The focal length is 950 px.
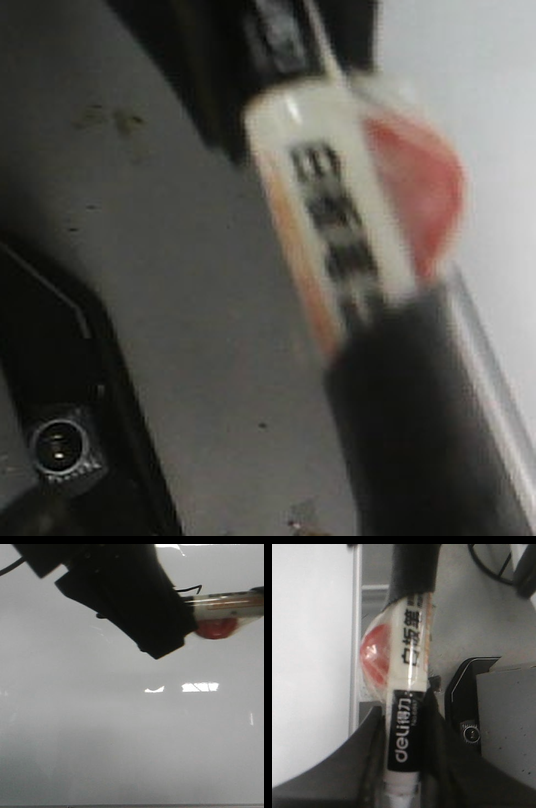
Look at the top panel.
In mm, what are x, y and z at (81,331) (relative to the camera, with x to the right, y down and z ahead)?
(-174, 60, 917)

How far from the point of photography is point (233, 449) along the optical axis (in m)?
0.964

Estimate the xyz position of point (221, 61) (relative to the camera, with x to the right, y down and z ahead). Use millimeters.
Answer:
(-6, -28, 133)

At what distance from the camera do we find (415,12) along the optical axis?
15.18 inches

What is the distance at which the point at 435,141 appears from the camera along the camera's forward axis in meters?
0.144

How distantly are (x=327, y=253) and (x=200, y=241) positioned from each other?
2.833 feet

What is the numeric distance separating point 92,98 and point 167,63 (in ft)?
2.865

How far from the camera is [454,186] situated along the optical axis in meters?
0.144

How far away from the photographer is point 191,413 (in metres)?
0.967

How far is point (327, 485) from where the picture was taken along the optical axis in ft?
3.137

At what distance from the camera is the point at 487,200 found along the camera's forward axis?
372 mm

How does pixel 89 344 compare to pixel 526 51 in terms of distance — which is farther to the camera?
pixel 89 344

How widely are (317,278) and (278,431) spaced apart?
0.868m

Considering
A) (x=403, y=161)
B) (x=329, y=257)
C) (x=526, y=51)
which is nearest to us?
(x=329, y=257)

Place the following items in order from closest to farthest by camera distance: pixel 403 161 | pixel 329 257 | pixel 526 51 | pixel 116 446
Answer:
pixel 329 257, pixel 403 161, pixel 526 51, pixel 116 446

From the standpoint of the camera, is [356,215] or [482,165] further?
[482,165]

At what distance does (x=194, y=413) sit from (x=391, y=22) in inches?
24.99

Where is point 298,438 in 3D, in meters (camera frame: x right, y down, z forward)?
(0.031, 0.172, 0.960)

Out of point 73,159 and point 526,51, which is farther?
point 73,159

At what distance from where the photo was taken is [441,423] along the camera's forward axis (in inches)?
4.10

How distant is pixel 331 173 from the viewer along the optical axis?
0.116 meters

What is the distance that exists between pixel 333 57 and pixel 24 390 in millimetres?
765

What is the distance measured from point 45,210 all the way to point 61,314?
119 mm
